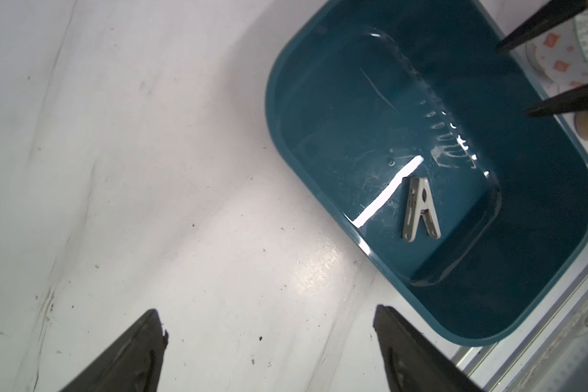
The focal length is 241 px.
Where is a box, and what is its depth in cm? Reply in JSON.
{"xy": [337, 114], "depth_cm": 21.1}
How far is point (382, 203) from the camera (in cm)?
22.0
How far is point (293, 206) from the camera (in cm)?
21.3
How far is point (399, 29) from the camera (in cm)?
20.1
